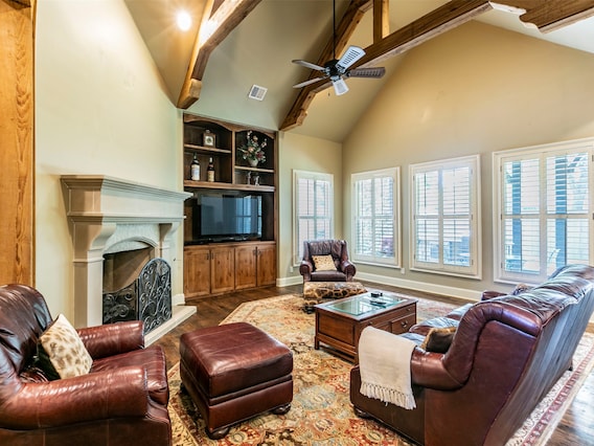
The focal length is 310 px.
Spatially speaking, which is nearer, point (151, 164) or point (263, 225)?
point (151, 164)

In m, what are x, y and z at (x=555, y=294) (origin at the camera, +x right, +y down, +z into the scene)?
(1.31, 0.36, 1.63)

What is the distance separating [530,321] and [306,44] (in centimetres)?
503

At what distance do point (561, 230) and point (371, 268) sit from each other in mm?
3186

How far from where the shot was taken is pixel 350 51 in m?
3.37

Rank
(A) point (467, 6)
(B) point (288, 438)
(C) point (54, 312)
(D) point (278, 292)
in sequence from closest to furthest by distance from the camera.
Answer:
1. (B) point (288, 438)
2. (C) point (54, 312)
3. (A) point (467, 6)
4. (D) point (278, 292)

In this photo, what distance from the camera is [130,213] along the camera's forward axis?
9.87 feet

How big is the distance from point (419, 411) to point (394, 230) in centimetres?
475

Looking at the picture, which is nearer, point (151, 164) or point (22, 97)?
point (22, 97)

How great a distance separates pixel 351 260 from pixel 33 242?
585 centimetres

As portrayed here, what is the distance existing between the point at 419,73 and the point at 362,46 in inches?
46.8

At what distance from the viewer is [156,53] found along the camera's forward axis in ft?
13.1

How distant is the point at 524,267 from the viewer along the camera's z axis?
181 inches

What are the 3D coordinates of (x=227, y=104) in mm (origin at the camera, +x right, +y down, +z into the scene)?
(-1196, -2026, 5215)

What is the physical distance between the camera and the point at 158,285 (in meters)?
3.68

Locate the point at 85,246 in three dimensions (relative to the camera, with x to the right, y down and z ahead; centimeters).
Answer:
(-179, 20, 253)

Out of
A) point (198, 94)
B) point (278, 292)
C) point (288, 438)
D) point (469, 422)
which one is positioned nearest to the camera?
point (469, 422)

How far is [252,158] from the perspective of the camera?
5.91 m

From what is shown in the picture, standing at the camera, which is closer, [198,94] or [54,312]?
[54,312]

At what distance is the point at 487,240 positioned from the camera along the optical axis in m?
5.00

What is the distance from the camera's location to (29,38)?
2103 millimetres

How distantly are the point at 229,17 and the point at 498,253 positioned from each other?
4.90 m

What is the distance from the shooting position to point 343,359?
9.59 ft
